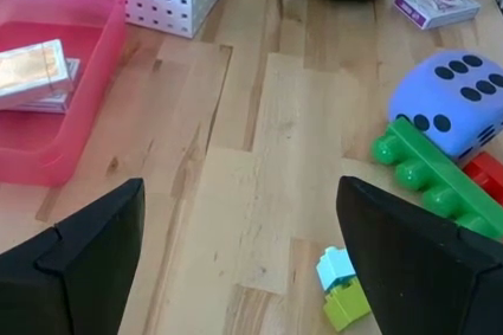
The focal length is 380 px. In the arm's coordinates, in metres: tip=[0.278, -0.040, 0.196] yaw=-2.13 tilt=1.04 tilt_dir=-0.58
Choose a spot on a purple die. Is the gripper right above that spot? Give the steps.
Purple die: at (457, 96)
Where the gripper would land: below the image
Offset right in the image: about 0.205 m
Offset up in the image: about 0.171 m
Image right, in the arm's axes = (cos(yaw), sin(yaw)) = (cos(-2.13), sin(-2.13)) = (-0.531, -0.848)
Image up, in the arm's axes = (-sin(yaw), cos(yaw)) = (0.848, -0.531)
Move = offset right * image right + offset up * image up = 0.205 * (-0.531, -0.848) + 0.171 * (0.848, -0.531) = (0.036, -0.265) m
Target = tip + move = (0.278, -0.040) + (0.036, -0.265) = (0.314, -0.305) m
Length of the move = sqrt(0.036^2 + (-0.265)^2) = 0.267 m
Lined up (within 0.02 m)? 0.267 >= 0.02, so no
